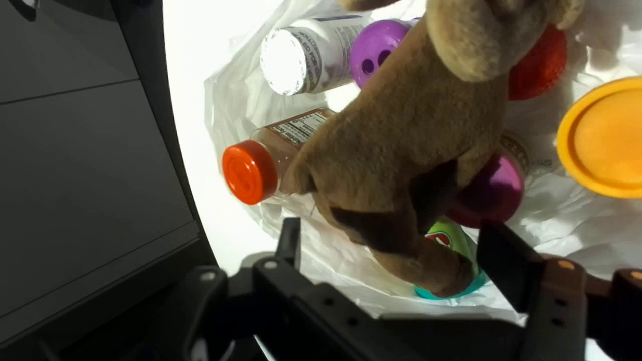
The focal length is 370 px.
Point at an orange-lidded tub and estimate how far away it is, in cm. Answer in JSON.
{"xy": [607, 138], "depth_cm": 15.8}
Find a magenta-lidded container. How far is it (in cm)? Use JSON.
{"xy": [501, 185], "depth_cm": 19.3}
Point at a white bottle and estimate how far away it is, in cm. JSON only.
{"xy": [321, 54], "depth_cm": 21.6}
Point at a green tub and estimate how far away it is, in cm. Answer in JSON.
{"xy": [454, 233], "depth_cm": 25.7}
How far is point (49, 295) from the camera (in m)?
1.976
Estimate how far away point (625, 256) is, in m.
0.201
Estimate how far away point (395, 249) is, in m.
0.169
